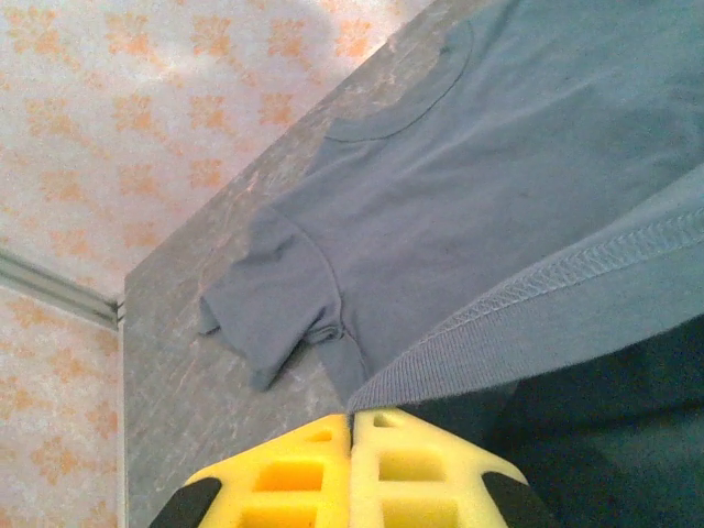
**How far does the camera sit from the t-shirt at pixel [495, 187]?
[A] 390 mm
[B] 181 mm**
A

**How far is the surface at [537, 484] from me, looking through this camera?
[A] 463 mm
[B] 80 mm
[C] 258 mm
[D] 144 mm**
C

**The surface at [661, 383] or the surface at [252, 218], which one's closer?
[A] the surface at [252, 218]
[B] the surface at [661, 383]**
B

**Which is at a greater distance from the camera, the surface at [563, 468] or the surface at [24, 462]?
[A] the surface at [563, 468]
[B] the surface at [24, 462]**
B

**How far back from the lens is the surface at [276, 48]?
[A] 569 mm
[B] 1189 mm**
A

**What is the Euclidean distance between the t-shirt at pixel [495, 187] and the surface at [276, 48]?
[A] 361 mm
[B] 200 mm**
A

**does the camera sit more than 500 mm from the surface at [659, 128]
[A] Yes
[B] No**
B

